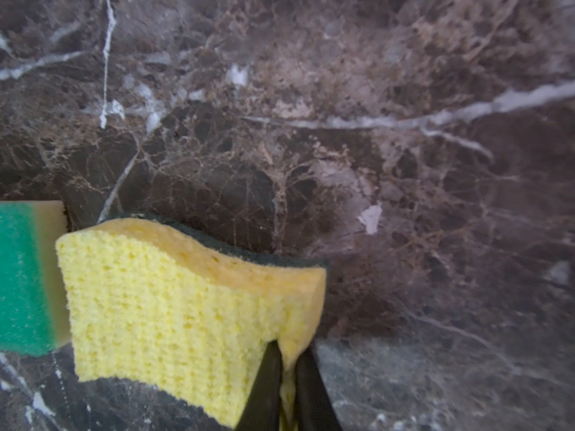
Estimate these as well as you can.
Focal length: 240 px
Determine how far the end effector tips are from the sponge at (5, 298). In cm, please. 13.6 cm
